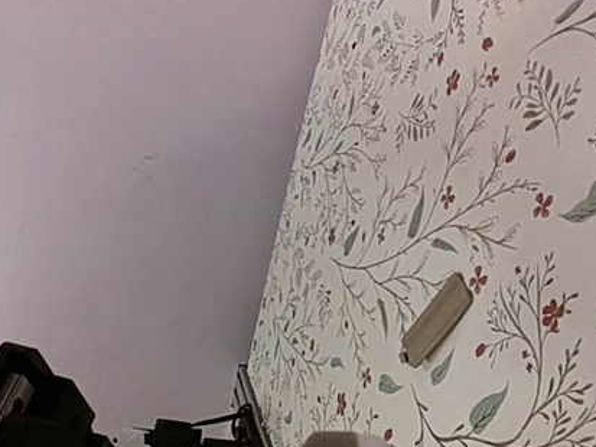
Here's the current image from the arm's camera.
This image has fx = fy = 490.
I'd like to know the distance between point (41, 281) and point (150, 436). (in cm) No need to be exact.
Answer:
Around 33 cm.
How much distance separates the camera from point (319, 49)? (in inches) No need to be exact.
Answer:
29 in.
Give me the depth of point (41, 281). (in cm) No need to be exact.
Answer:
That's 68 cm.
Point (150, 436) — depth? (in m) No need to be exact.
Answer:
That's 0.50 m.
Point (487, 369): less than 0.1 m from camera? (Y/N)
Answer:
N
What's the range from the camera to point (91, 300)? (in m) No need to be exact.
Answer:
Depth: 0.70 m.
